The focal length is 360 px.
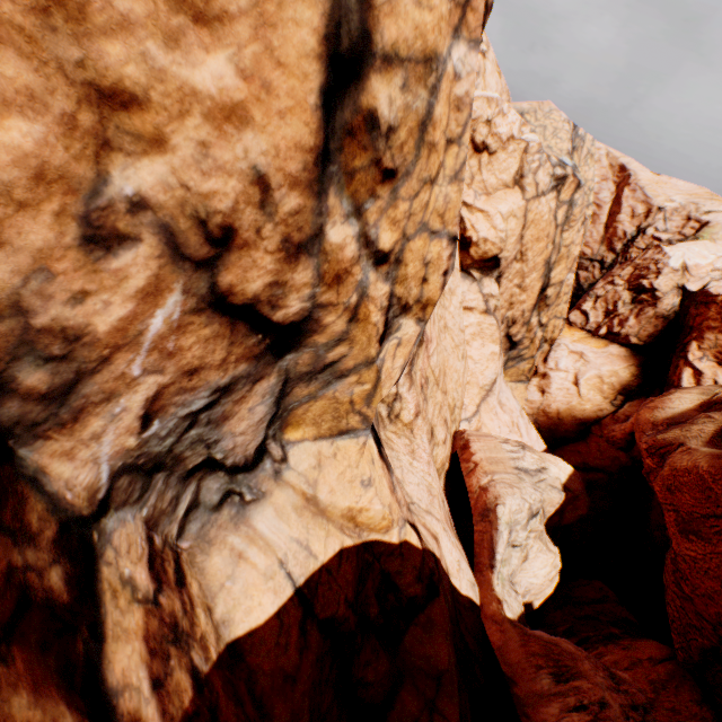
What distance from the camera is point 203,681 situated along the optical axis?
5.66 metres

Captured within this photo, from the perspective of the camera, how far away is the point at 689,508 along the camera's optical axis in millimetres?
13562

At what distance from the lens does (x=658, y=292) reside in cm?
3097

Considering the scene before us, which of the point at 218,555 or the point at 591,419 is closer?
the point at 218,555

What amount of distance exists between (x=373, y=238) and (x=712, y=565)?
15.7 metres

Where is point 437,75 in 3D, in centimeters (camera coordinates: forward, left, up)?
(607, -128, 481)

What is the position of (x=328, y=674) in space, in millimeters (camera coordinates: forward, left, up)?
(7598, 677, -6589)

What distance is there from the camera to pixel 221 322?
5.72 m

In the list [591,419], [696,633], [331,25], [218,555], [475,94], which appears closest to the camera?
[331,25]

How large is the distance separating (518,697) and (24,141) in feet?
47.3

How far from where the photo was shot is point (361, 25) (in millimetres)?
4738

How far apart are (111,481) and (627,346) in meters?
37.9

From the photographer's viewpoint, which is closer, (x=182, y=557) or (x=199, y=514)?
(x=182, y=557)

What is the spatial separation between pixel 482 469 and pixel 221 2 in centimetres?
1661

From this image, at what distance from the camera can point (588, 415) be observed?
3173 centimetres

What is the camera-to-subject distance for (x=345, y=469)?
948cm

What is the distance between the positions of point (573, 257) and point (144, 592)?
3356 centimetres

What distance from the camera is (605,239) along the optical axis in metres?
40.0

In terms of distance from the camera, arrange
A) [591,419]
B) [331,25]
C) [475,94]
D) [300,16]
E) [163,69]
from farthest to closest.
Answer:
1. [591,419]
2. [475,94]
3. [331,25]
4. [300,16]
5. [163,69]

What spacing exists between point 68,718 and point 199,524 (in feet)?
13.3

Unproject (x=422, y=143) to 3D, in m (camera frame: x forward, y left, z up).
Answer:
(6.61, -1.13, 3.98)

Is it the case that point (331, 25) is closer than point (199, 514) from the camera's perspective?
Yes

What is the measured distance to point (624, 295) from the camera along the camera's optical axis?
3309cm
